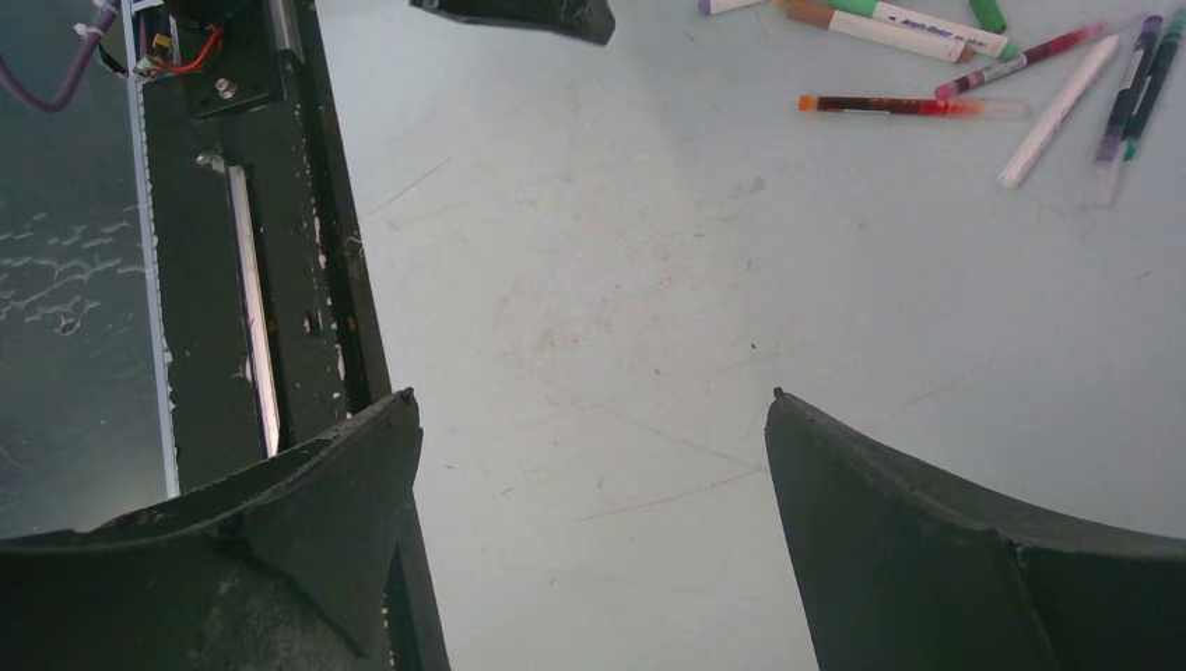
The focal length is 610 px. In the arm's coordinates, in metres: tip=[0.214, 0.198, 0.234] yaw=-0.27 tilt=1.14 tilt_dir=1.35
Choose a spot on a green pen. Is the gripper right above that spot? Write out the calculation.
Green pen: pixel (995, 45)
Spot straight below the gripper: (625, 451)
Offset right in the image ≈ 0.246 m
Offset up in the image ≈ 0.260 m
Image right, in the arm's axes = (cos(yaw), sin(yaw)) = (cos(-0.27), sin(-0.27)) = (0.964, -0.267)
Image up, in the arm's axes = (-sin(yaw), cos(yaw)) = (0.267, 0.964)
Move = offset right × image right + offset up × image up = 0.246 × (0.964, -0.267) + 0.260 × (0.267, 0.964) = (0.307, 0.185) m
New position = tip + move = (0.214, 0.198) + (0.307, 0.185) = (0.521, 0.383) m
Length of the move = √(0.307² + 0.185²) = 0.358 m
Lined up (within 0.02 m)? 0.358 ≥ 0.02, so no
